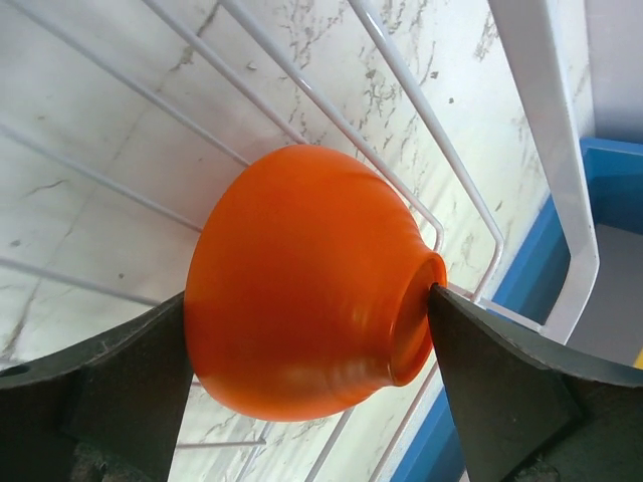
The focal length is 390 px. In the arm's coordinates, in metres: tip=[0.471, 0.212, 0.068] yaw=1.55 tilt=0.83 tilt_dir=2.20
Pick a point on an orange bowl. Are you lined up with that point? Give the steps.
Orange bowl: at (301, 271)
Going straight down, the gripper lands at: (314, 296)
Offset right in the image ≈ -0.018 m
Offset up in the image ≈ 0.024 m
Image right, in the arm's axes = (cos(yaw), sin(yaw)) = (cos(1.55), sin(1.55)) = (0.021, 1.000)
Image up, in the arm's axes = (-sin(yaw), cos(yaw)) = (-1.000, 0.021)
Move = offset right * image right + offset up * image up = -0.018 * (0.021, 1.000) + 0.024 * (-1.000, 0.021) = (-0.024, -0.017) m
New position = tip + move = (0.471, 0.212) + (-0.024, -0.017) = (0.447, 0.195) m
Distance to move = sqrt((-0.024)^2 + (-0.017)^2) = 0.029 m
Lined up (within 0.02 m)? 0.029 >= 0.02, so no
